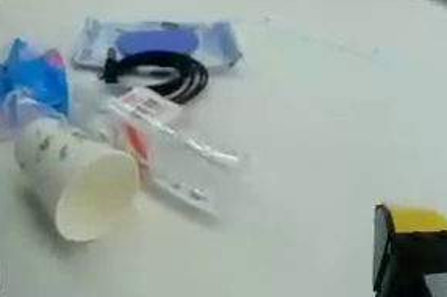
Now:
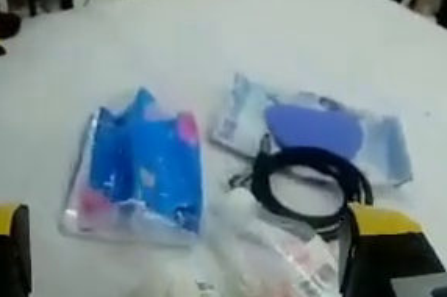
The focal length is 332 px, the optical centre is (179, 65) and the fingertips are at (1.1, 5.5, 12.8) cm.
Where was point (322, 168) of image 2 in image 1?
[164, 63]
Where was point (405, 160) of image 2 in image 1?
[235, 45]
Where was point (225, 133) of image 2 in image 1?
[84, 57]
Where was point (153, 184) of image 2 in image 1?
[31, 93]
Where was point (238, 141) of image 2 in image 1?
[94, 60]
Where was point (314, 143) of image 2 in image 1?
[154, 48]
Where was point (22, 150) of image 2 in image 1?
out of view
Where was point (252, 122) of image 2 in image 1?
[104, 47]
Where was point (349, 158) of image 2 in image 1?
[186, 53]
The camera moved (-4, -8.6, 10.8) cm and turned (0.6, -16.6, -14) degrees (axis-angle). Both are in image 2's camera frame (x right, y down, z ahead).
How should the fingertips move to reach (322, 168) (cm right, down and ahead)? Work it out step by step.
Match in image 1: (164, 63)
Lens distortion: too large to triangulate
Depth by eye ≈ 27.7 cm
Right of the camera ≈ 13.2 cm
Down from the camera ≈ 9.6 cm
From the fingertips = (right, down, depth) − fingertips = (13.2, 9.6, 27.7) − (1.1, 5.5, 12.8) = (12.1, 4.1, 14.9) cm
Would the fingertips close on that exact spot? no
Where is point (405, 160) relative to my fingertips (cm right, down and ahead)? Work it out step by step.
Match in image 1: (235, 45)
Lens distortion: too large to triangulate
Depth by eye ≈ 26.4 cm
Right of the camera ≈ 22.4 cm
Down from the camera ≈ 9.5 cm
From the fingertips = (right, down, depth) − fingertips = (22.4, 9.5, 26.4) − (1.1, 5.5, 12.8) = (21.3, 4.0, 13.6) cm
Would the fingertips close on that exact spot? no
